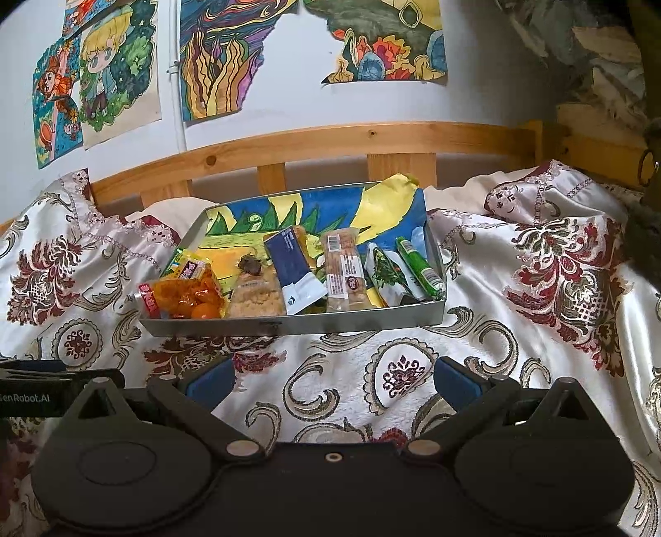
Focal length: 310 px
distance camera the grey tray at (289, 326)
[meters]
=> about 0.293 meters
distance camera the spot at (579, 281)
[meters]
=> about 0.221 meters
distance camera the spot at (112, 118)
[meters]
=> about 0.490 meters
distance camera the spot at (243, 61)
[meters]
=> about 0.453 meters
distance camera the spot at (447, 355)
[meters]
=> about 0.233 meters
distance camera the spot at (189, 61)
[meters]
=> about 0.445 meters
